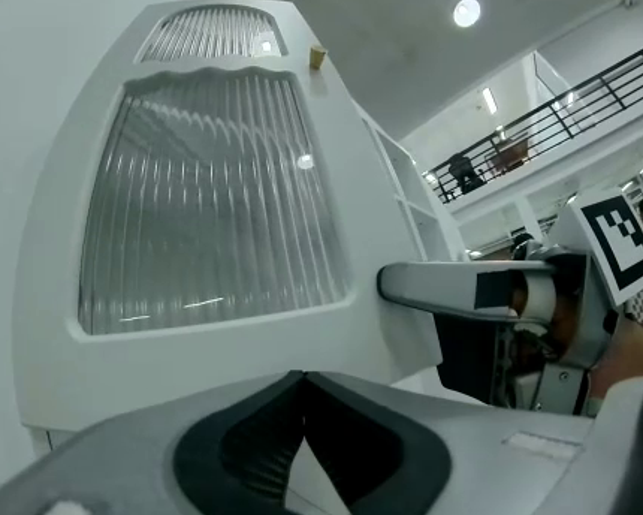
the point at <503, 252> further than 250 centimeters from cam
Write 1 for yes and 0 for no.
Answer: 1
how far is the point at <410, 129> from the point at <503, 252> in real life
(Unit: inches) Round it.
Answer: approx. 135 inches
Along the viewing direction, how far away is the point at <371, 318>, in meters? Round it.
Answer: approx. 0.14 meters
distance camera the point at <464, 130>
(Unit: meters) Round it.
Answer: approx. 4.11 meters
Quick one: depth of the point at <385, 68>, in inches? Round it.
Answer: approx. 144 inches
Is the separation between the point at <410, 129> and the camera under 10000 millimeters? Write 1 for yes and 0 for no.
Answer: 1
